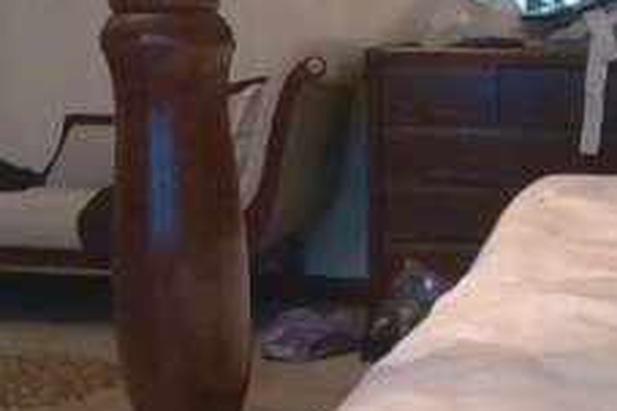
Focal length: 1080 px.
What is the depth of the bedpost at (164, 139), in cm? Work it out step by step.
True size: about 7.5 cm
Edges: (119, 142), (230, 136)
Size in pixels = sqrt((230 - 119)^2 + (142 - 136)^2) = 111 px
Distance = focal length * true size / size in pixels = 1080 * 7.5 / 111 = 73.0 cm
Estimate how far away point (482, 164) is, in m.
3.237
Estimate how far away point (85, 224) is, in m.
3.163
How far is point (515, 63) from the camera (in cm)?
314.8
